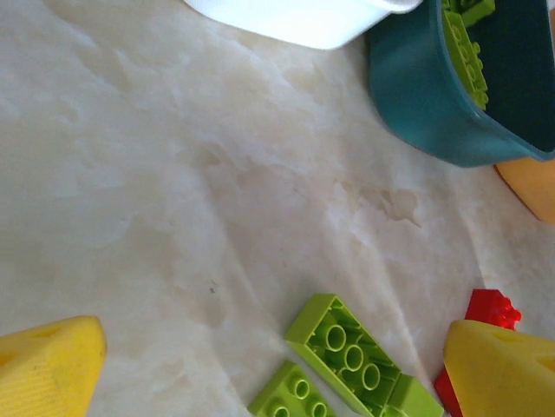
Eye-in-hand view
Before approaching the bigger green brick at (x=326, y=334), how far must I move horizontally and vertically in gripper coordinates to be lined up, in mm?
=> 26 right / 59 down
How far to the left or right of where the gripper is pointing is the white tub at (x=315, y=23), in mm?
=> 23 right
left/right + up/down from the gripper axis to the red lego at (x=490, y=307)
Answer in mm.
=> 165 right / 107 down
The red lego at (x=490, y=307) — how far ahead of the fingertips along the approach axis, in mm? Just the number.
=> 131
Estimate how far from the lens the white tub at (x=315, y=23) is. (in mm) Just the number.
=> 194
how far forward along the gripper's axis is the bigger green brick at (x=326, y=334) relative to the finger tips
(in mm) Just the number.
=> 58
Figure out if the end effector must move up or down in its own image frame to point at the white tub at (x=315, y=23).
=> up
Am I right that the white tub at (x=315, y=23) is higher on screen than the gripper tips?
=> yes
